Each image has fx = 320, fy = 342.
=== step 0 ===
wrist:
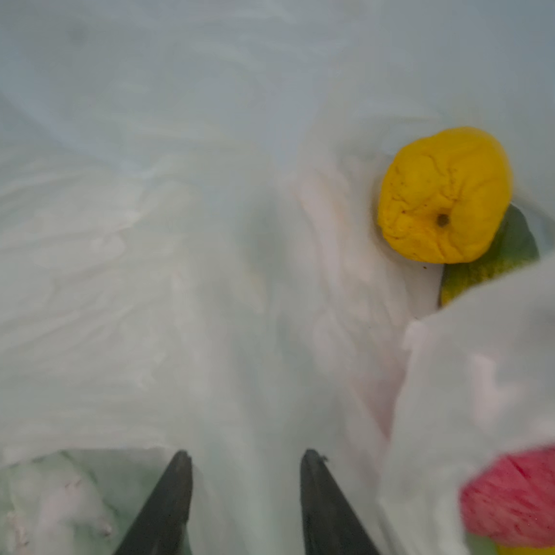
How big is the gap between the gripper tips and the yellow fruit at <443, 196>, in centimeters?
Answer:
~15.4 centimeters
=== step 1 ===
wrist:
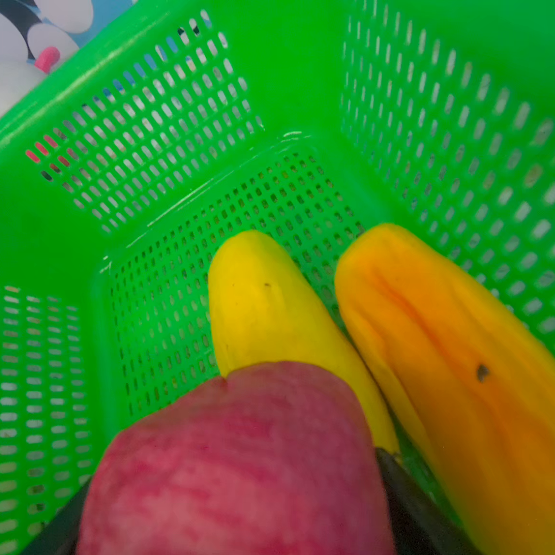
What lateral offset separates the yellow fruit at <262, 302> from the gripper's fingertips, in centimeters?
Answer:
Right 0.9 centimeters
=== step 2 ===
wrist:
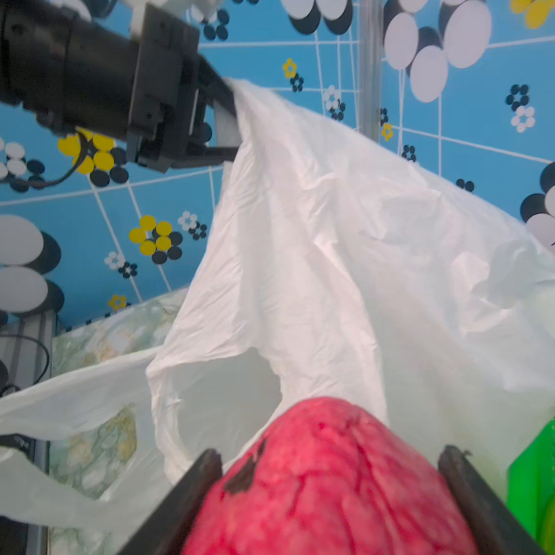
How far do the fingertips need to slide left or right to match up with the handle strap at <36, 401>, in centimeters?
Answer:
Left 14.0 centimeters
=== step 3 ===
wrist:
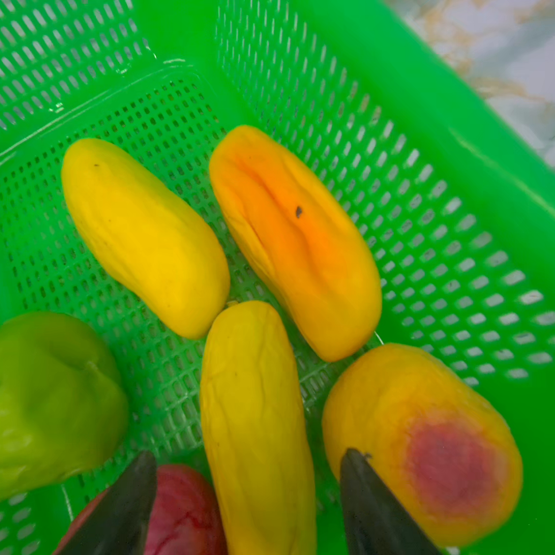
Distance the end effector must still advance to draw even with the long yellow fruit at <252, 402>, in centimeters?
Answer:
~3.4 centimeters
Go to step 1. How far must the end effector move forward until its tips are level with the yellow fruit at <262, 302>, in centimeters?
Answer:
~5.6 centimeters
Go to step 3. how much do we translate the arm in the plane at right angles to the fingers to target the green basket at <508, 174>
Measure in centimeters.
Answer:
Right 8.1 centimeters, then up 7.0 centimeters
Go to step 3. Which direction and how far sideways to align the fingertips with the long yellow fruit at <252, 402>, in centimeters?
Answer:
Right 0.5 centimeters
